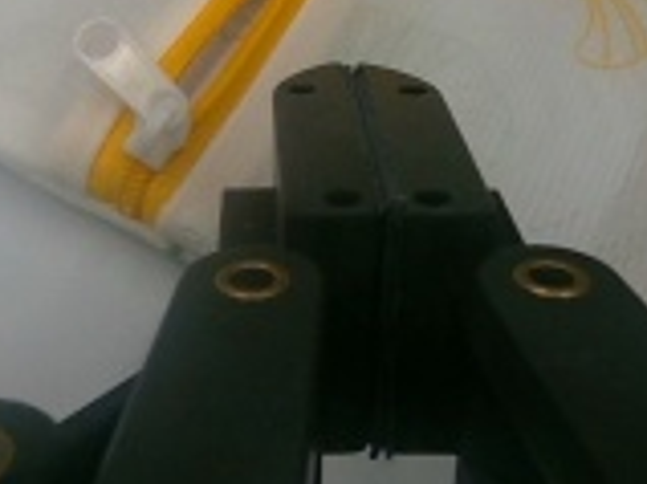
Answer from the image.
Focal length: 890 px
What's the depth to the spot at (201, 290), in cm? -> 7cm
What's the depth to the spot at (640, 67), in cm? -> 15cm
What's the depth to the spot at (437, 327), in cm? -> 8cm
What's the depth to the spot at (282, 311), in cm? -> 7cm
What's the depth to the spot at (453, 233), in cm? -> 8cm
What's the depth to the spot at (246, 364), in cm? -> 7cm
